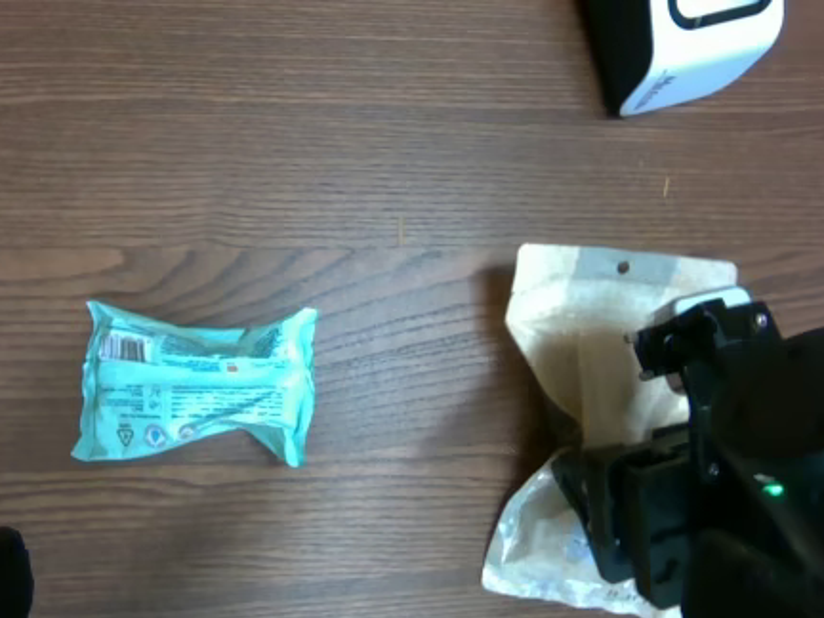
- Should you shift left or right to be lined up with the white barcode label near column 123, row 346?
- Left.
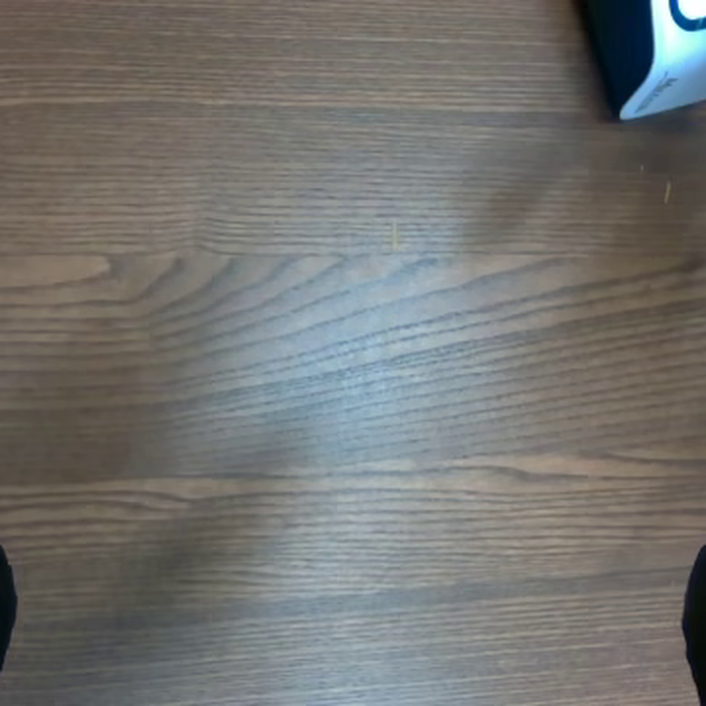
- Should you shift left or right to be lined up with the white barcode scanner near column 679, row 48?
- Right.
